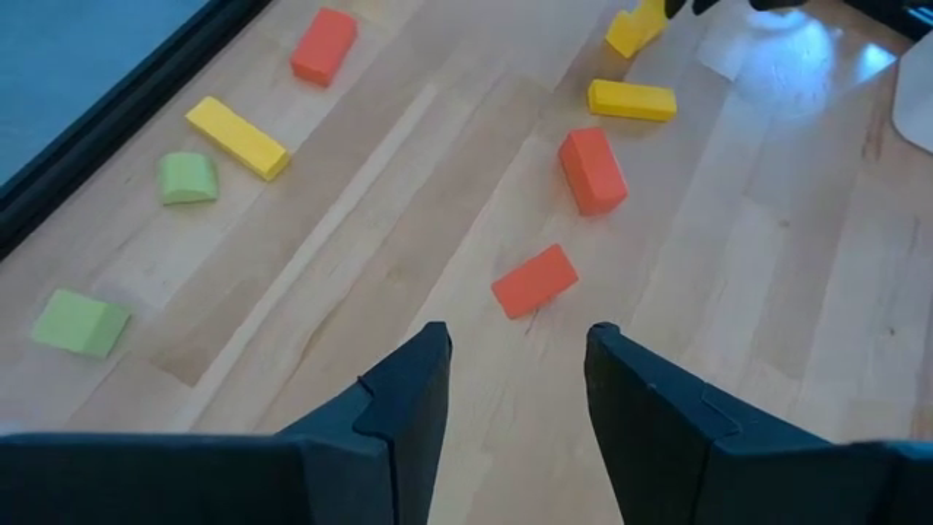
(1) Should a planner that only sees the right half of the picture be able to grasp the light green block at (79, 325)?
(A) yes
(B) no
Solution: B
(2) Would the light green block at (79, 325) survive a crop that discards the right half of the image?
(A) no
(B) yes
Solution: B
